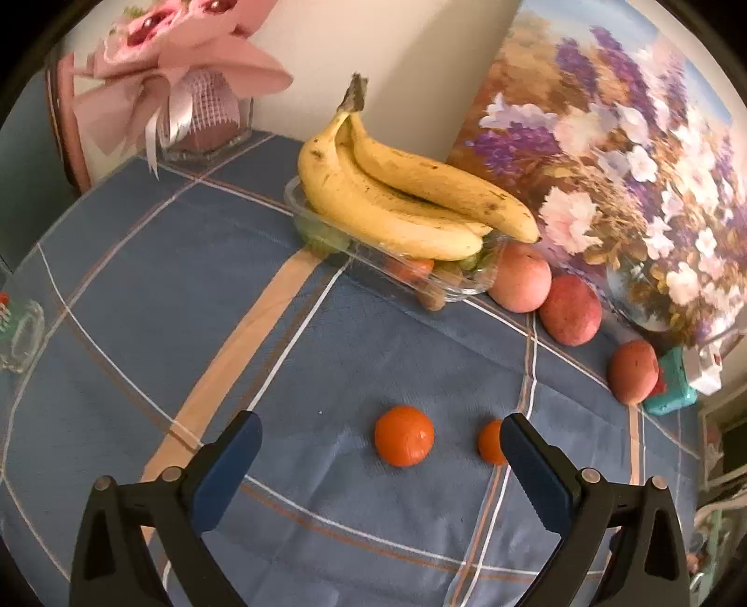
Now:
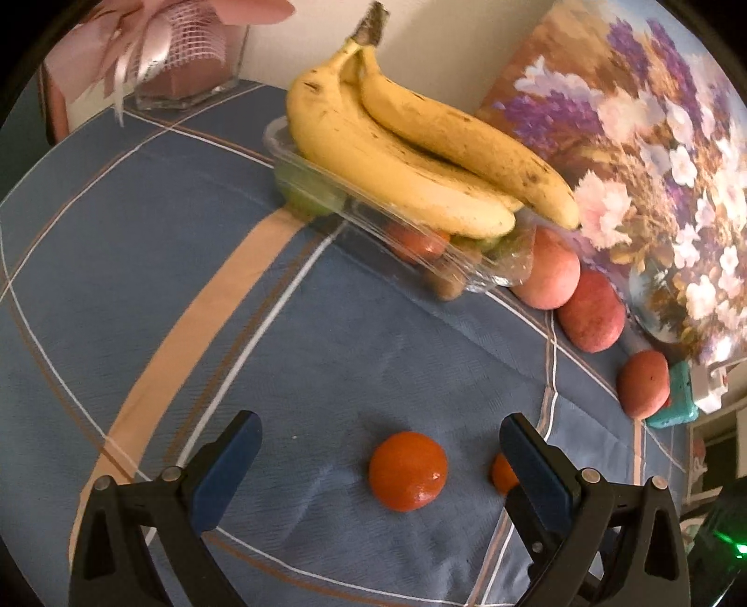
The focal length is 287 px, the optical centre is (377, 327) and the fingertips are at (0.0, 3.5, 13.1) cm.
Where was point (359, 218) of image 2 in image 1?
[360, 255]
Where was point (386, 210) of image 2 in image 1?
[377, 249]
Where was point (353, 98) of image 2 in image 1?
[348, 157]
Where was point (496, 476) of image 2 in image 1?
[482, 447]
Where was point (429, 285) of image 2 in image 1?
[419, 300]
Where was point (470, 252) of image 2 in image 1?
[452, 271]
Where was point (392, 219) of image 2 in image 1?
[382, 255]
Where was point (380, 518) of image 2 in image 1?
[385, 475]
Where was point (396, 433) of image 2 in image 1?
[393, 407]
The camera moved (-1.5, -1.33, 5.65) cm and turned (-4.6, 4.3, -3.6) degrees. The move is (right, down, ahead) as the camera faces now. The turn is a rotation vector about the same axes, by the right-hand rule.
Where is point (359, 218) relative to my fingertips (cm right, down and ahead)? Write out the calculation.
Match in image 1: (360, 255)
Lens distortion: small
Corrected for the turn = (360, 255) rotated by (4.6, -4.3, 3.6) degrees = (343, 228)
Shift in x = 343 - 359 = -16 px
Pixels from centre = 343 - 377 = -34 px
Depth = (focal length × move right - pixels from centre × move ahead) / shift = (287 × (-1.5) - (-34) × 5.65) / (-16) = (-430.5 - (-192.1)) / (-16) = -238.4 / (-16) = 14.9 cm
Right of the camera ≈ -1.0 cm
Down from the camera ≈ -6.0 cm
Offset = (right, down, depth) - fingertips = (-1.0, -6.0, 14.9) - (0.0, 3.5, 13.1) = (-1.0, -9.5, 1.8) cm
If I closed now, would that point be between the fingertips? no
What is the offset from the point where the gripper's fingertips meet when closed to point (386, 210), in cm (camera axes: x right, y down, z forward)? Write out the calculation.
Match in image 1: (377, 249)
Lens distortion: small
Corrected for the turn = (377, 249) rotated by (4.6, -4.3, 3.6) degrees = (361, 223)
Shift in x = 361 - 386 = -25 px
Pixels from centre = 361 - 377 = -16 px
Depth = (focal length × move right - pixels from centre × move ahead) / shift = (287 × (-1.5) - (-16) × 5.65) / (-25) = (-430.5 - (-90.4)) / (-25) = -340.1 / (-25) = 13.6 cm
Right of the camera ≈ 0.5 cm
Down from the camera ≈ -5.9 cm
Offset = (right, down, depth) - fingertips = (0.5, -5.9, 13.6) - (0.0, 3.5, 13.1) = (0.5, -9.4, 0.5) cm
If I closed now, would that point be between the fingertips? no
